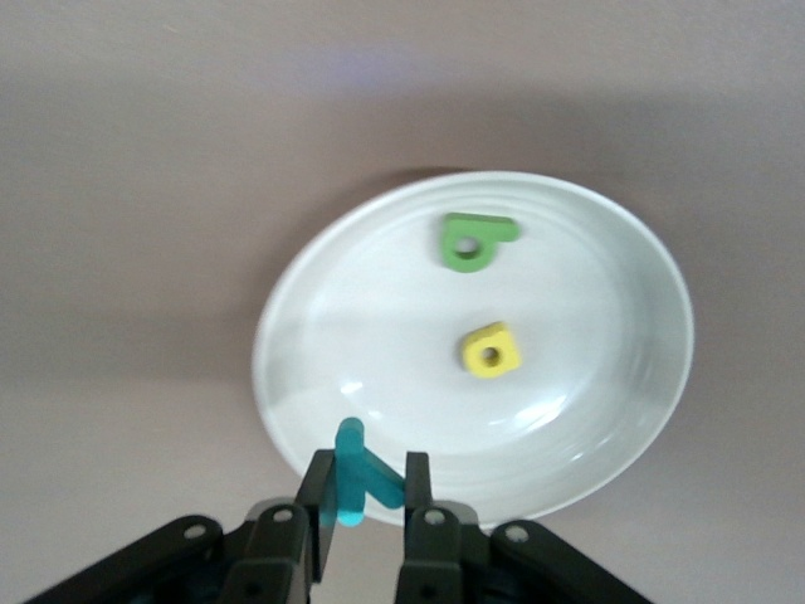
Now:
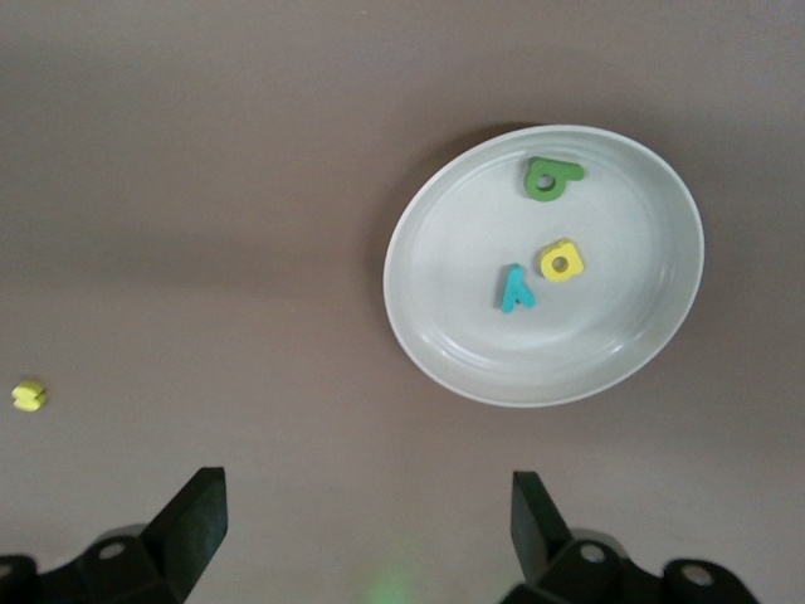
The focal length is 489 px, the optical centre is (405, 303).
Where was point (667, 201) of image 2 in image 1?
[635, 269]
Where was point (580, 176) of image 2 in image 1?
[515, 236]
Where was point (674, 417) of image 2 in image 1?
[659, 520]
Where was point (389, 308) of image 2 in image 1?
[265, 427]
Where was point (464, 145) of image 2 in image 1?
[350, 201]
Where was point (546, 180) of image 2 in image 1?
[468, 244]
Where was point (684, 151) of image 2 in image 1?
[654, 199]
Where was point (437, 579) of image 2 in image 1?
out of view
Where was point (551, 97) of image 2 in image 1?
[465, 131]
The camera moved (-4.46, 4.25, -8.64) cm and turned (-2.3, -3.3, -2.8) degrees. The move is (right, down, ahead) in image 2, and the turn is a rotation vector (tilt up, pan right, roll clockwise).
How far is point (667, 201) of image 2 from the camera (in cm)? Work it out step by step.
Match in image 1: (635, 269)
Lens distortion: small
Corrected for the turn = (635, 269) rotated by (2.3, 3.3, 2.8) degrees = (673, 260)
Parallax in y = 260 - 201 = 59 px
Pixels from centre = 260 - 303 = -43 px
Depth = (focal length * move down - pixels from centre * move ahead) / parallax = (489 * 4.25 - (-43) * (-8.64)) / 59 = (2078.25 - 371.52) / 59 = 1706.73 / 59 = 28.9 cm
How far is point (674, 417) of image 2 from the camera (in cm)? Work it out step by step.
Match in image 1: (659, 520)
Lens distortion: small
Corrected for the turn = (659, 520) rotated by (2.3, 3.3, 2.8) degrees = (680, 516)
Parallax in y = 516 - 417 = 99 px
Pixels from centre = 516 - 303 = 213 px
Depth = (focal length * move down - pixels from centre * move ahead) / parallax = (489 * 4.25 - 213 * (-8.64)) / 99 = (2078.25 - (-1840.32)) / 99 = 3918.57 / 99 = 39.6 cm
